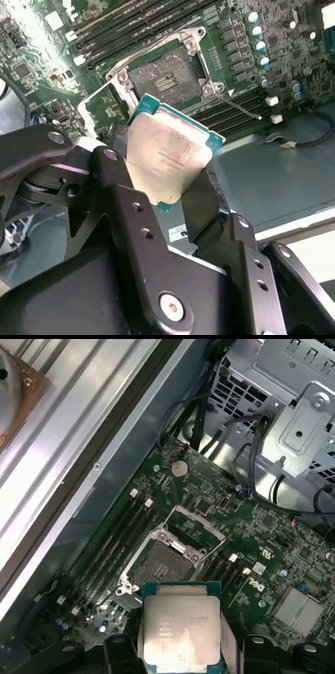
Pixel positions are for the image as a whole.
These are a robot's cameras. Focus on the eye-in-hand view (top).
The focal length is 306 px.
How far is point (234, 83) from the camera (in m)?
0.30
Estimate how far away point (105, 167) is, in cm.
10.3
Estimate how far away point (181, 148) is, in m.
0.14
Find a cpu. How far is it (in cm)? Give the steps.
Position in the image: (166, 157)
Edges: (128, 134), (196, 175)
Size in pixels = √((196 - 128)² + (175 - 134)²) = 79 px
True size ≈ 4.0 cm
Distance from the camera = focal length · true size / size in pixels = 306 · 4.0 / 79 = 15.5 cm
